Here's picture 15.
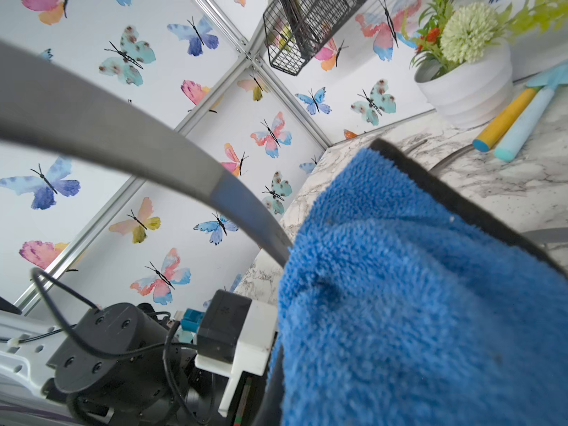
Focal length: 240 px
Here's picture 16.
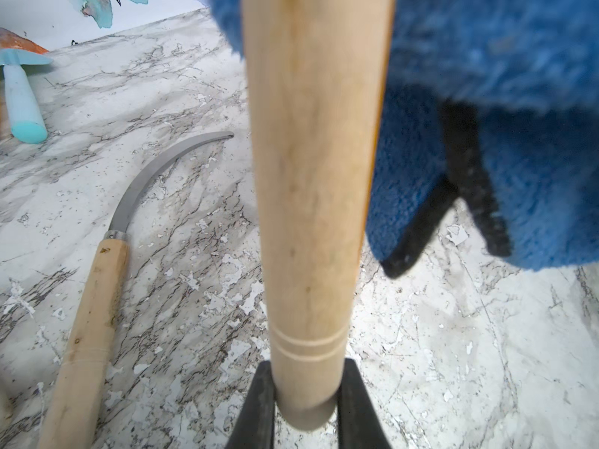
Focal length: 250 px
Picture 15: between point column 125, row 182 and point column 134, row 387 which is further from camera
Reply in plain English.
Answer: Ranking point column 125, row 182 and point column 134, row 387 by depth, the farther comes out as point column 125, row 182.
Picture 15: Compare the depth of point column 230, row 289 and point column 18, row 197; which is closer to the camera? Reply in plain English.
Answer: Of point column 18, row 197 and point column 230, row 289, the one nearer the lens is point column 18, row 197.
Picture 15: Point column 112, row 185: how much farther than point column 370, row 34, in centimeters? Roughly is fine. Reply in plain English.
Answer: The depth gap between point column 370, row 34 and the farther point column 112, row 185 is 15 centimetres.
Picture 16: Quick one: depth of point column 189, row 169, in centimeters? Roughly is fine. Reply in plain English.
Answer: Along the camera's viewing axis, point column 189, row 169 is 26 centimetres out.
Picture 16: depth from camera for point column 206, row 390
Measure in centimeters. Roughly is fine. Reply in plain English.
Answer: Judging by eye, point column 206, row 390 is 16 centimetres from the camera.
